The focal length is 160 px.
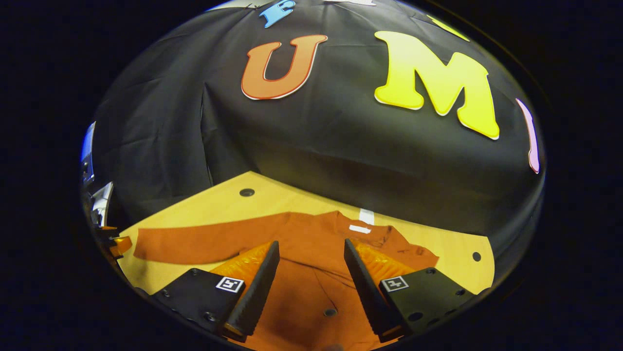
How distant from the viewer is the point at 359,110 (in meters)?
0.318

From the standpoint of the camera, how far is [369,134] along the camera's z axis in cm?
33.2

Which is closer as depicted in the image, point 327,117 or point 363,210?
point 327,117

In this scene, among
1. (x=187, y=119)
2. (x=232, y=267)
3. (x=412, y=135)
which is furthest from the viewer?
(x=187, y=119)

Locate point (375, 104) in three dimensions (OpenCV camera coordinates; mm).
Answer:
(143, -194, 297)

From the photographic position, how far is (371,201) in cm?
44.8

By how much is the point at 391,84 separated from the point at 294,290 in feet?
1.674

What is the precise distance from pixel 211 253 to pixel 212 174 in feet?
1.462

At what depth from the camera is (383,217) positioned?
1.459 ft

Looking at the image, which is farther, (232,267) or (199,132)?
(199,132)

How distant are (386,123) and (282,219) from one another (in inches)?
14.53

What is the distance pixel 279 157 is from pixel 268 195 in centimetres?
14.7

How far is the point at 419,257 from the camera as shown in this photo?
0.861 ft

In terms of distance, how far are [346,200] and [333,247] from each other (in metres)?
0.219

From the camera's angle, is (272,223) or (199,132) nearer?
(272,223)

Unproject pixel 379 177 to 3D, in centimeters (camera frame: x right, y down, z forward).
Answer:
(17.6, -0.7, 37.9)

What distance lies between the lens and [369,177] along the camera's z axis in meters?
0.394

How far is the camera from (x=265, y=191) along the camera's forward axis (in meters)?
0.521

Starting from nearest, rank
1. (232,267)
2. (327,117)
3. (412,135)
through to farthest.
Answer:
(232,267), (412,135), (327,117)

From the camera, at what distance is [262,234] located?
32.9cm

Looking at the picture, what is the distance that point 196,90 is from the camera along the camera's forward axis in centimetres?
38.4

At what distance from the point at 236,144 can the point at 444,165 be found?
661 millimetres

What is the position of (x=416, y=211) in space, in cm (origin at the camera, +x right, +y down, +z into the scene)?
(31.5, 10.9, 38.6)
